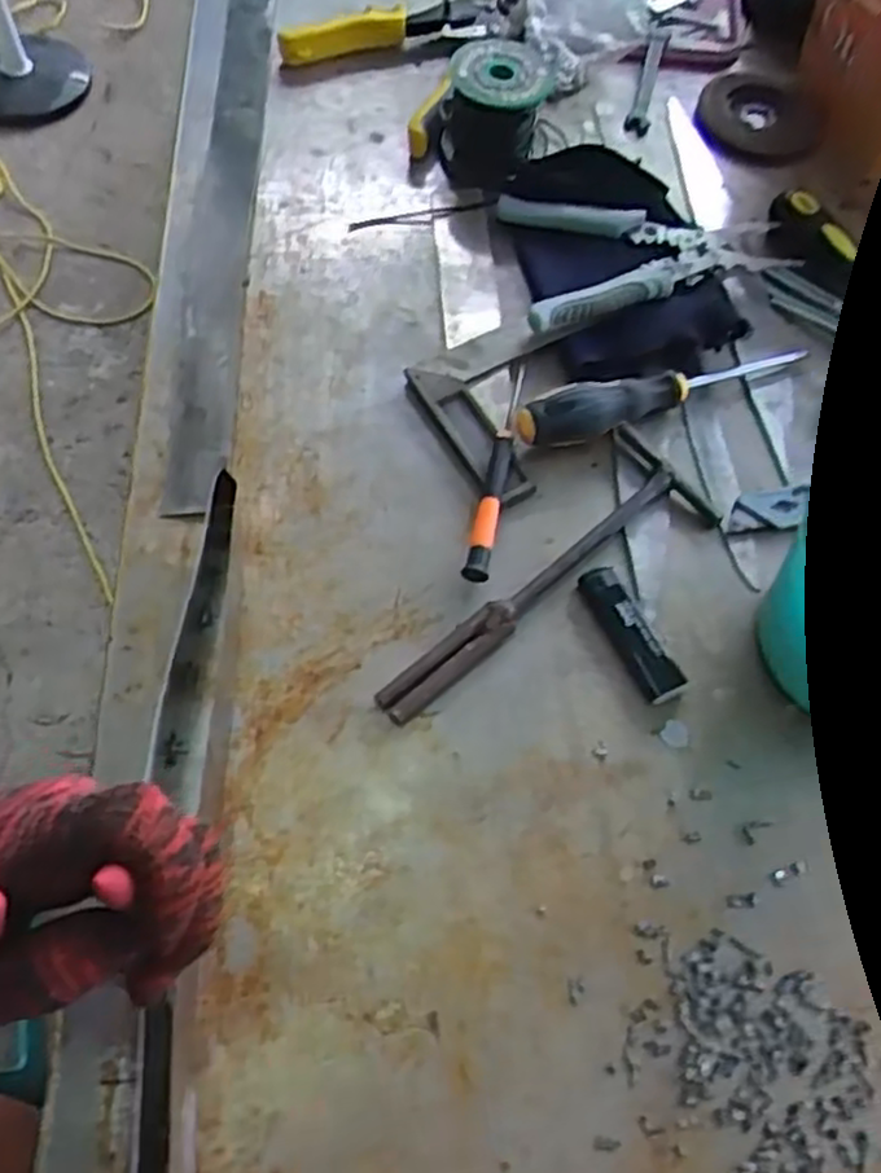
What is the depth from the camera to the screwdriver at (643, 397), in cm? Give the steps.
Edges: (514, 428), (805, 356)
Actual span across the line of sight ~ 18.2 cm
Span in pixels = sqrt((805 - 514)**2 + (428 - 356)**2) = 300 px
Focal length ~ 890 px
Distance from the camera = focal length * actual span / span in pixels = 890 * 18.2 / 300 = 54.0 cm
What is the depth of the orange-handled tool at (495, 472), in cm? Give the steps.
Edges: (519, 361), (473, 583)
Actual span across the line of sight ~ 13.2 cm
Span in pixels = sqrt((519 - 473)**2 + (583 - 361)**2) = 227 px
Distance from the camera = focal length * actual span / span in pixels = 890 * 13.2 / 227 = 51.8 cm
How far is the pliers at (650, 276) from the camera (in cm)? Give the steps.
Edges: (535, 330), (791, 260)
Actual span across the line of sight ~ 18.0 cm
Span in pixels = sqrt((791 - 535)**2 + (330 - 260)**2) = 265 px
Distance from the camera = focal length * actual span / span in pixels = 890 * 18.0 / 265 = 60.5 cm
